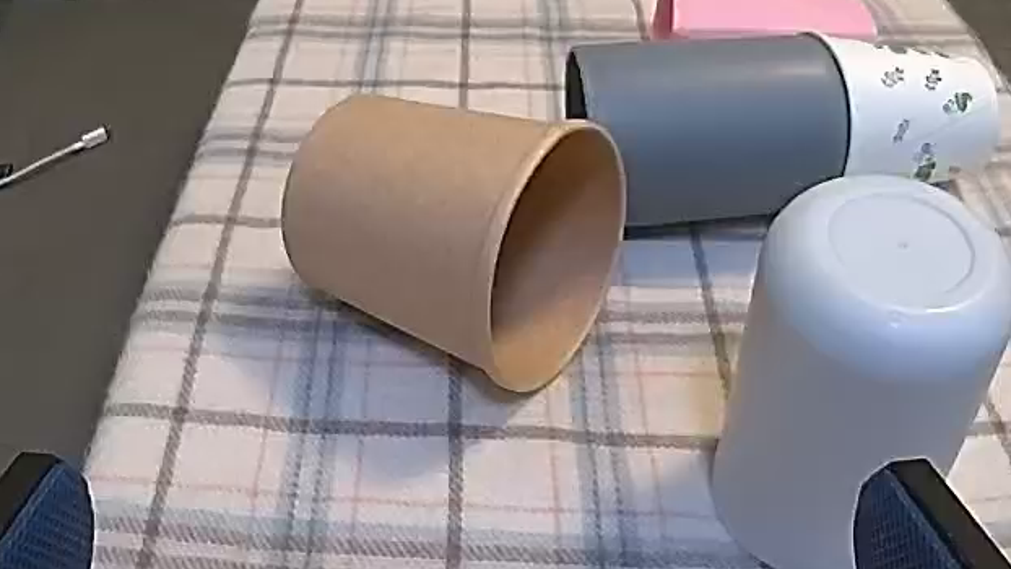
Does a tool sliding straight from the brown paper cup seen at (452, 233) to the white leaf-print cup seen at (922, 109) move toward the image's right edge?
yes

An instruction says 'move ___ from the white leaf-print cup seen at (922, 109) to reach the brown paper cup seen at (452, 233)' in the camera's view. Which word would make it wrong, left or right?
right

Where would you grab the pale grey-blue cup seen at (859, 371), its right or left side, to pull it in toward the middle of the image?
left

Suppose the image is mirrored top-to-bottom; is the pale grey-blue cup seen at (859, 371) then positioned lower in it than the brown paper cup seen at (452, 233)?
no

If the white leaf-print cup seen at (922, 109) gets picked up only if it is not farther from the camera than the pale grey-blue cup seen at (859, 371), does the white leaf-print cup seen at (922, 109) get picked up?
no

